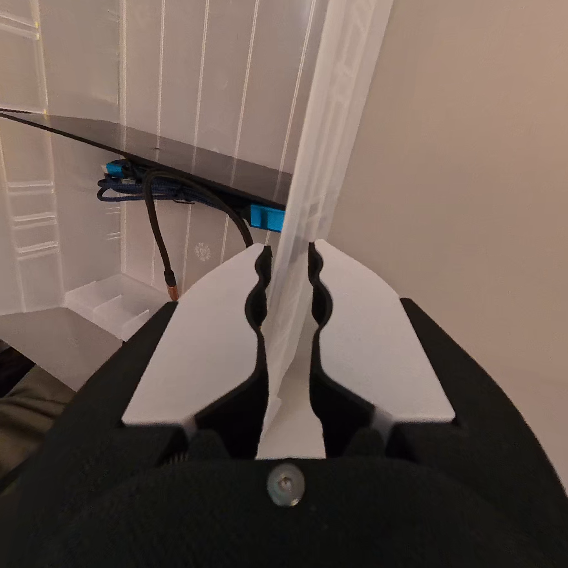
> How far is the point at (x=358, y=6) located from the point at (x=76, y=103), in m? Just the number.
0.199
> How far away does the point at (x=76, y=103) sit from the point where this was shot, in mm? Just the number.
210
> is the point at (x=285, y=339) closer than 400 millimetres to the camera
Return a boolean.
true
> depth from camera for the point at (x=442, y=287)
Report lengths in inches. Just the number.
7.2
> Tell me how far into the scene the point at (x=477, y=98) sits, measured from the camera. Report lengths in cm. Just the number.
14.4
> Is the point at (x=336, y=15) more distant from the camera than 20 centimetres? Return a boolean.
false
